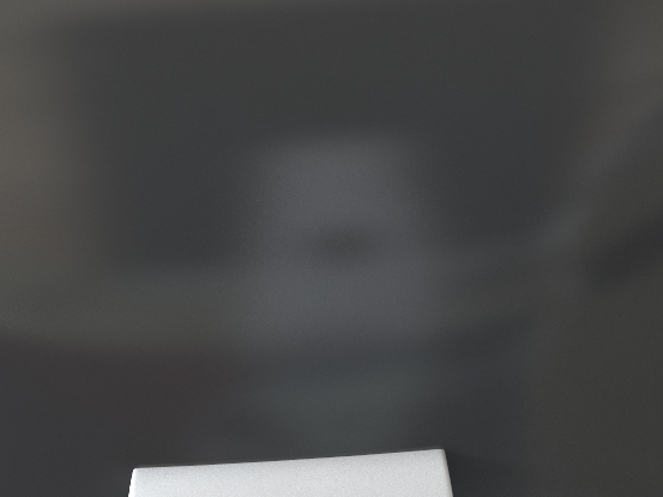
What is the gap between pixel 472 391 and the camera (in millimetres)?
356

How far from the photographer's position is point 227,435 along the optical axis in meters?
0.36

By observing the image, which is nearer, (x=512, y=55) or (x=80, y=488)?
(x=512, y=55)

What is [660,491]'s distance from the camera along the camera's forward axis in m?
0.38

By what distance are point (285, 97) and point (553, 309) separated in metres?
0.11

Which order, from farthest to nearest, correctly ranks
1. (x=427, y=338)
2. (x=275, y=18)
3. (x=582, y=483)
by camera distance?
(x=582, y=483), (x=427, y=338), (x=275, y=18)

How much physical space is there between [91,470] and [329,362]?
0.30 ft

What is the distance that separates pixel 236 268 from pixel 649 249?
0.13 metres

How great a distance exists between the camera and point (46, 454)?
0.37 metres

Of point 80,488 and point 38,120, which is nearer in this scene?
point 38,120

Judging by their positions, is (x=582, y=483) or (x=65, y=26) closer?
(x=65, y=26)

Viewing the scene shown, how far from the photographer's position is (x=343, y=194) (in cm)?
33

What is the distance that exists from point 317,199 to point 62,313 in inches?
3.6

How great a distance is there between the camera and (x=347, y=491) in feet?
1.17

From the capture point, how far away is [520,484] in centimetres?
37

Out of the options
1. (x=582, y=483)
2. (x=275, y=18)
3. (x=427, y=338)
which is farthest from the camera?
(x=582, y=483)

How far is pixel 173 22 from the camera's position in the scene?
1.06ft

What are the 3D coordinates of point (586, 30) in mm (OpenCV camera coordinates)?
(78, -67, 321)

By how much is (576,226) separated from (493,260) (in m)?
0.03

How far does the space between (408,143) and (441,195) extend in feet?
0.07

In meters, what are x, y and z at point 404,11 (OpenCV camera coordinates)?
(0.02, -0.07, 0.32)

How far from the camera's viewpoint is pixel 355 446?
363mm

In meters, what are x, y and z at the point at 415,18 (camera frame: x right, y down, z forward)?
(0.03, -0.07, 0.32)
